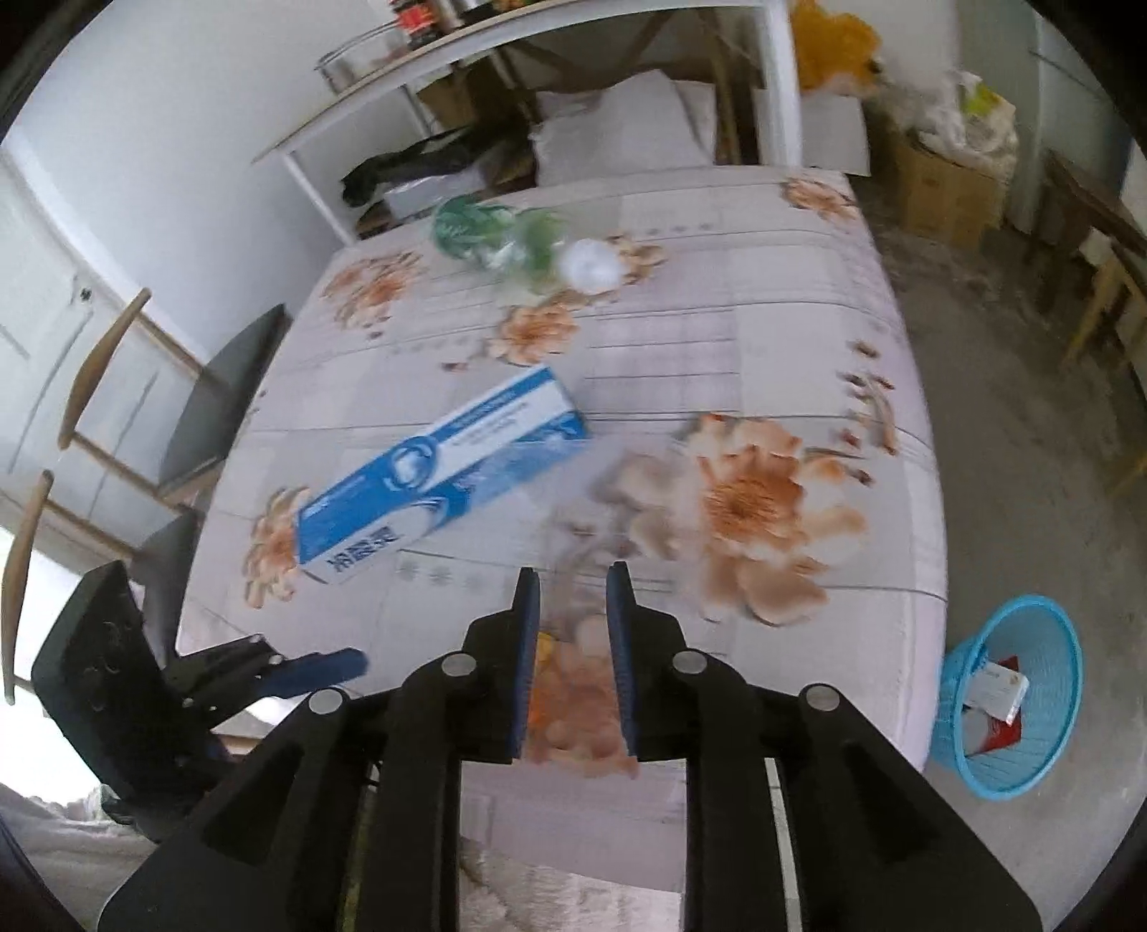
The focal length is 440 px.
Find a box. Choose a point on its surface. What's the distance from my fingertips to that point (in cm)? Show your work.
Where the fingertips would meet: at (572, 595), depth ≈ 12.9 cm
Box: at (492, 444), depth ≈ 23.9 cm
Ahead = object depth - fingertip depth = 23.9 - 12.9 = 11.0 cm
Right of the fingertips ≈ -4.3 cm
Down from the fingertips ≈ -5.2 cm
Straight-line distance = √(ahead² + right² + down²) = √(11.0² + (-4.3)² + (-5.2)²) = 12.9 cm
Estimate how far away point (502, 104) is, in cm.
125.6
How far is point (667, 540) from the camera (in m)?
0.22
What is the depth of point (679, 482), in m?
0.23
